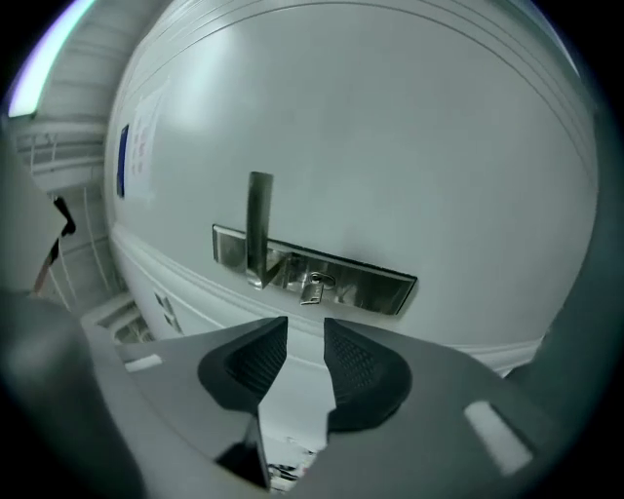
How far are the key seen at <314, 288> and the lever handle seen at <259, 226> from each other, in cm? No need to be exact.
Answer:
11 cm
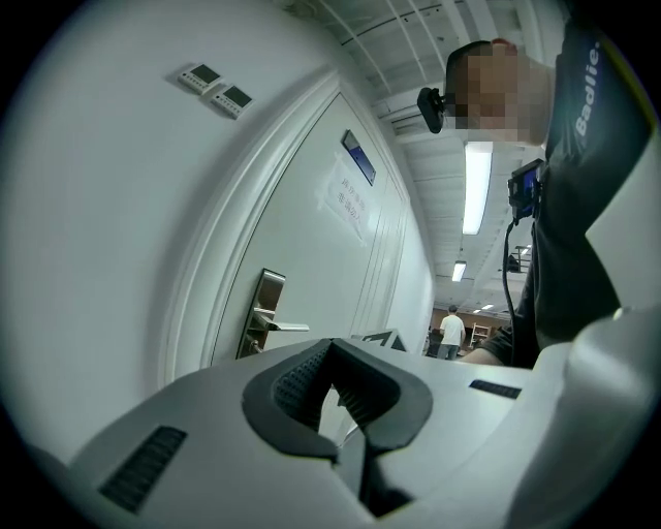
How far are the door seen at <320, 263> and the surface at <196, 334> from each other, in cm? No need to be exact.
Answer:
41 cm
